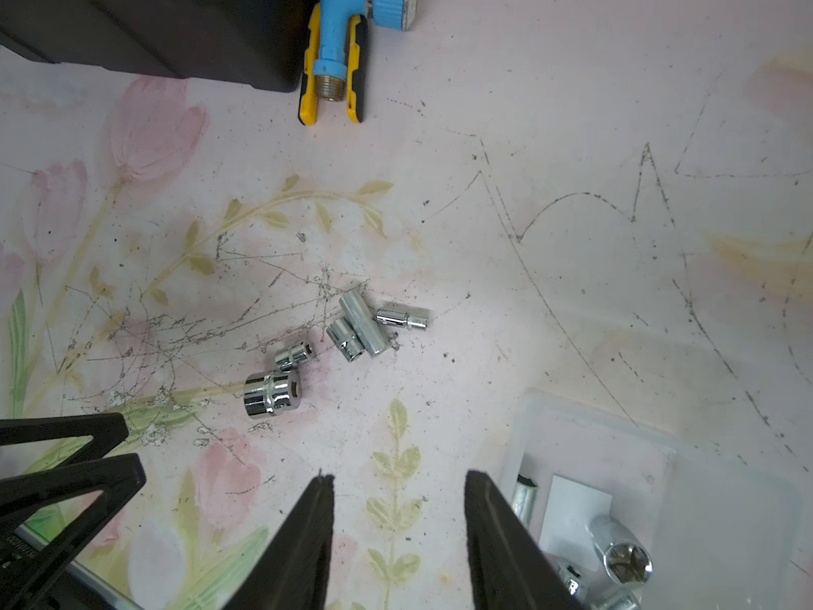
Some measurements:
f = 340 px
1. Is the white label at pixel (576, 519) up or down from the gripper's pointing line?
Down
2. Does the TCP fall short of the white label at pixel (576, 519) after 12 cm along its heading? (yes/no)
No
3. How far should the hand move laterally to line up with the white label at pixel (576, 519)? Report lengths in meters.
Right by 0.115 m
